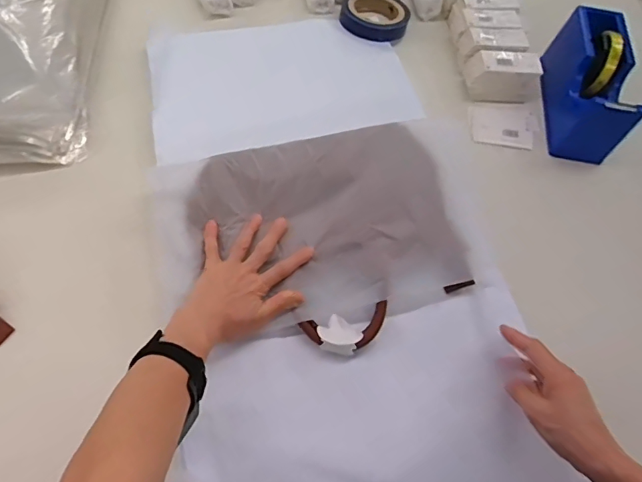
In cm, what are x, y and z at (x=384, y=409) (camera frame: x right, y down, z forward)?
(6.5, 17.5, 51.4)

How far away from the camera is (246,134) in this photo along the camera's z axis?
893mm

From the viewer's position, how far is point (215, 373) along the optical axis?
1.619ft

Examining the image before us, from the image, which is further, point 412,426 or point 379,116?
point 379,116

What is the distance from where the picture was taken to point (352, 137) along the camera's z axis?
0.58 meters

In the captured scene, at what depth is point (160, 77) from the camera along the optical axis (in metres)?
0.83

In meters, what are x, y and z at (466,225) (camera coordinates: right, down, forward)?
(0.174, -0.020, 0.600)

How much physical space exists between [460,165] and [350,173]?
25.8 cm

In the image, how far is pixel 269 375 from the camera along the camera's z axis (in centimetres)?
51.1

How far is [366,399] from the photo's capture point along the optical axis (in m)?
0.52

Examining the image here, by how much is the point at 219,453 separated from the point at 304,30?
0.66 metres

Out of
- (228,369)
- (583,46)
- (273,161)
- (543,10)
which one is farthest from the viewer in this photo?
(543,10)

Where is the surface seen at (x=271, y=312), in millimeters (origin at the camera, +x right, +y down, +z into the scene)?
(-54, 75, 511)

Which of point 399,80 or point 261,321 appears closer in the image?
point 261,321

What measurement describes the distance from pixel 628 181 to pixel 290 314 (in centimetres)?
52.4

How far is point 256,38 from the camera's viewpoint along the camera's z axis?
0.82 metres

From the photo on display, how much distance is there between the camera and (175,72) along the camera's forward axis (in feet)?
2.72

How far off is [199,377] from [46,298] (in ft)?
0.87

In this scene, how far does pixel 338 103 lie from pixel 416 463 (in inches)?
22.91

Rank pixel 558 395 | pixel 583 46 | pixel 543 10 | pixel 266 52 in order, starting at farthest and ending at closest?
pixel 543 10 → pixel 266 52 → pixel 583 46 → pixel 558 395

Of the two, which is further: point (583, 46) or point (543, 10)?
point (543, 10)

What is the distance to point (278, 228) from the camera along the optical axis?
1.828 feet

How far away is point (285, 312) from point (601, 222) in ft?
1.63
